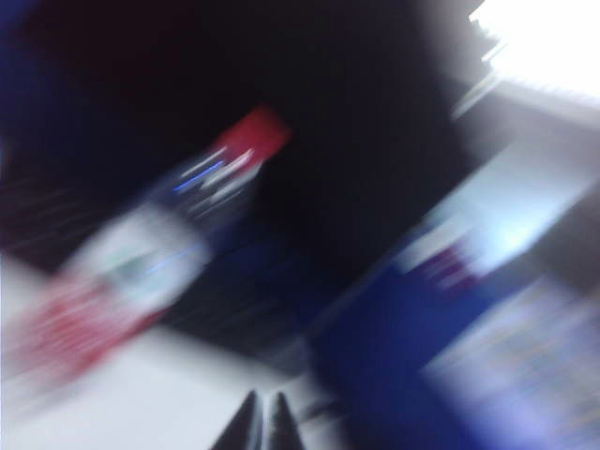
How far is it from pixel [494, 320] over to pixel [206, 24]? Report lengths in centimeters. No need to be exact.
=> approximately 70 cm
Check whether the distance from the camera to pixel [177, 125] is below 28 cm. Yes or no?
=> no
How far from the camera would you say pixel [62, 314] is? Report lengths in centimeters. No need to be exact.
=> approximately 28 cm
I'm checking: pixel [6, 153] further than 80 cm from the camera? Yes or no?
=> no
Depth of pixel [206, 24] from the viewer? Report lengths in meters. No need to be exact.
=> approximately 0.44 m
